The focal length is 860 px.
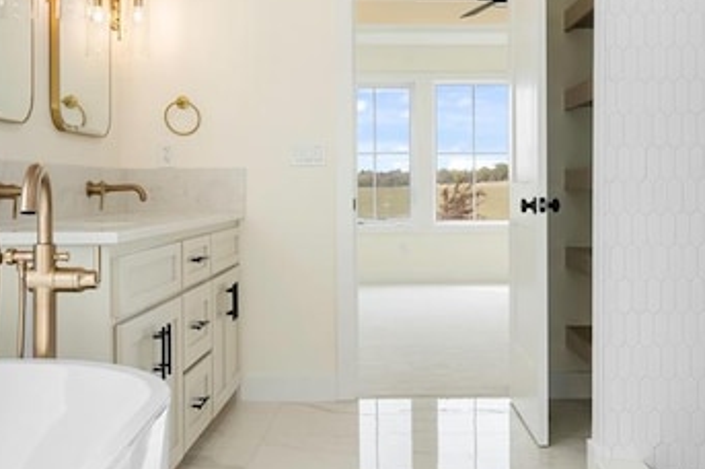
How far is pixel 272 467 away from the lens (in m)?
3.04

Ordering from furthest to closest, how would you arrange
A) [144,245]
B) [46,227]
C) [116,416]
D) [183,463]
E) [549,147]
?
[549,147] > [183,463] > [144,245] > [46,227] > [116,416]

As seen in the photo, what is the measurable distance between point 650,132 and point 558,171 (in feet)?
4.21

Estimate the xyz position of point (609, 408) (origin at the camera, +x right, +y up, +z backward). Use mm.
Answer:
(808, -545, -2688)

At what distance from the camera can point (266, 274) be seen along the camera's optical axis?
4.03m

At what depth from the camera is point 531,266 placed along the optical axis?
3276 millimetres

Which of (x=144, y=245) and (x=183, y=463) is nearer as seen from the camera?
(x=144, y=245)

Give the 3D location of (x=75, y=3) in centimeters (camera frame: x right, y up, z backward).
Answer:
(-107, 90, -339)

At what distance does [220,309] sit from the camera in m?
3.51

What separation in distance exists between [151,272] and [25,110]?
2.73 ft

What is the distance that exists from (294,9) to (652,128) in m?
1.91

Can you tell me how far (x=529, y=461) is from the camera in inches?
120

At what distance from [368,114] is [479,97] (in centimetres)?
115

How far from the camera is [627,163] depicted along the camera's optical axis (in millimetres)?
2635

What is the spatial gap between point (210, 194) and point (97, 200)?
0.54 meters

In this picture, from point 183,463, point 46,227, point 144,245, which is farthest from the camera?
point 183,463

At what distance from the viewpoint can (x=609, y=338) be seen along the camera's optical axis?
2.67 meters

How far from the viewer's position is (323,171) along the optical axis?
3.98 metres

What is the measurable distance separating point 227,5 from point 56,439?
8.69 ft

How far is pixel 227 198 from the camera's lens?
4.00m

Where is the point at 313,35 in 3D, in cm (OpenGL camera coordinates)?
(-18, 91, -393)

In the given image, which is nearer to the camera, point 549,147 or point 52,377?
point 52,377

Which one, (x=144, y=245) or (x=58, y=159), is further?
(x=58, y=159)
